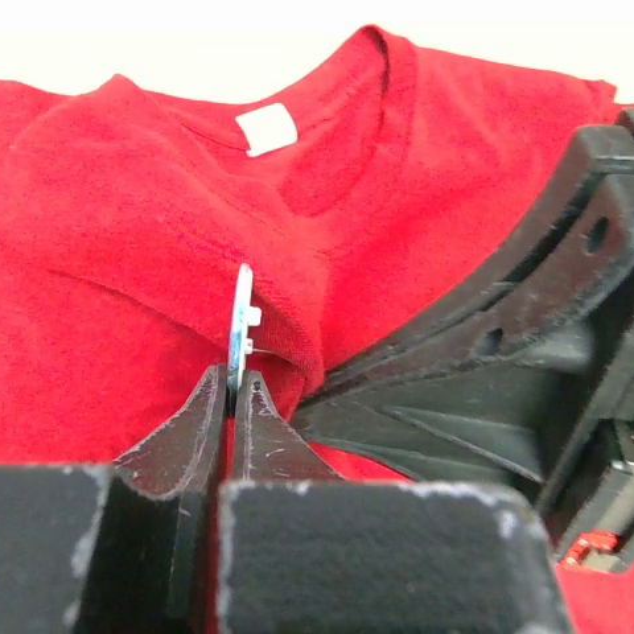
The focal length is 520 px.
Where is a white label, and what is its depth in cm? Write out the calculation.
Location: (267, 126)
Edges: (261, 109), (274, 148)
Apparent size = √((274 − 261)² + (148 − 109)²) = 41 px
True size ≈ 2.1 cm
Distance from the camera = focal length × true size / apparent size = 520 × 2.1 / 41 = 26.6 cm
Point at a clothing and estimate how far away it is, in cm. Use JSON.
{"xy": [44, 247], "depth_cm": 20.5}
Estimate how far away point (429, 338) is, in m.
0.145
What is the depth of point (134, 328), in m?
0.235
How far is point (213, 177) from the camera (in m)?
0.217
